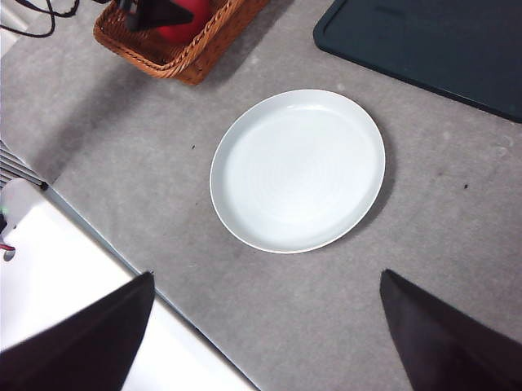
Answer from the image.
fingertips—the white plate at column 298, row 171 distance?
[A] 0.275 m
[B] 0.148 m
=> A
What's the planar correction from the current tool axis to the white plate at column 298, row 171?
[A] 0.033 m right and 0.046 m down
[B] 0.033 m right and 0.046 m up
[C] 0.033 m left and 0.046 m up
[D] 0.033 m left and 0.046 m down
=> A
